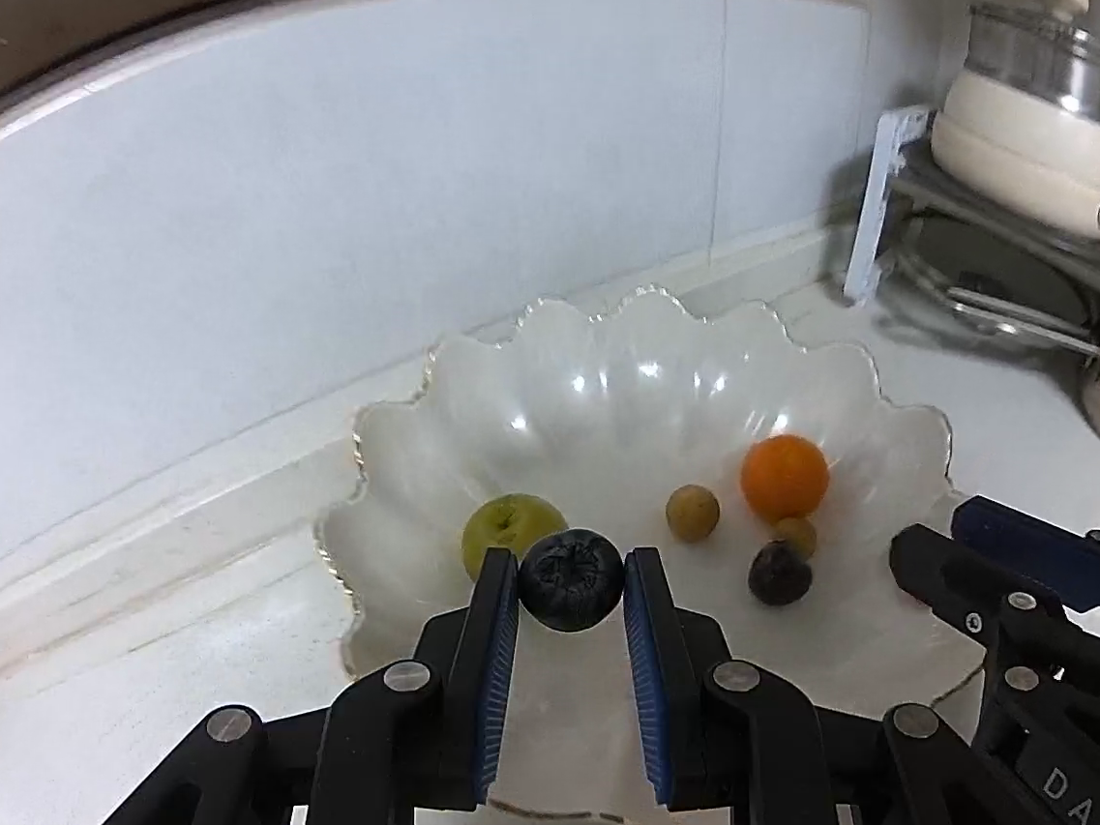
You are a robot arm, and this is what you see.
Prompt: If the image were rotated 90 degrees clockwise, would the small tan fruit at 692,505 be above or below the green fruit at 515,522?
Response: below

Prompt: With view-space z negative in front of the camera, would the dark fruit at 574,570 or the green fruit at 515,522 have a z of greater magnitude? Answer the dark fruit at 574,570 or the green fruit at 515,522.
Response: the green fruit

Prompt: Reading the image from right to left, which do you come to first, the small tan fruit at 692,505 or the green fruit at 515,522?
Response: the small tan fruit

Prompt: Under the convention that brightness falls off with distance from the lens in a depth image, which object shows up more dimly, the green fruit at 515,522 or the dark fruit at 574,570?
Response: the green fruit

